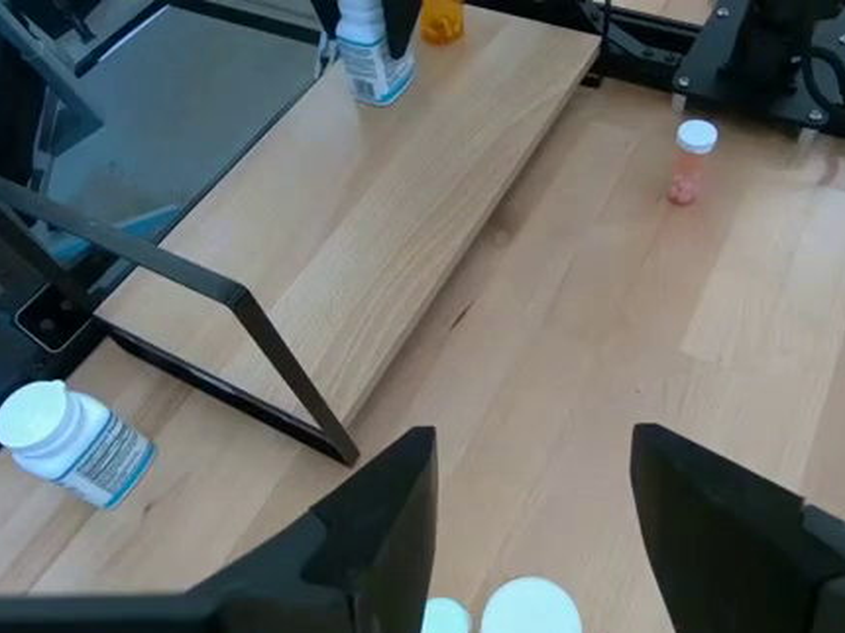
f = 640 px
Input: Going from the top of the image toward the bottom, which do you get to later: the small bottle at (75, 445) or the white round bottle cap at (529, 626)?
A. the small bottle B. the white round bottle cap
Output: B
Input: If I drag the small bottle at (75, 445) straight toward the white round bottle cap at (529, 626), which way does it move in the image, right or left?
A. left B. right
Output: B
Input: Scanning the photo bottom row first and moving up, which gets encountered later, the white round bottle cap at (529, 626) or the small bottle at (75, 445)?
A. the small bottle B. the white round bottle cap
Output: A
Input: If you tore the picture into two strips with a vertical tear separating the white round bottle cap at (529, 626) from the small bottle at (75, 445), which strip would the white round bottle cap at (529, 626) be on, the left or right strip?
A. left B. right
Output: B
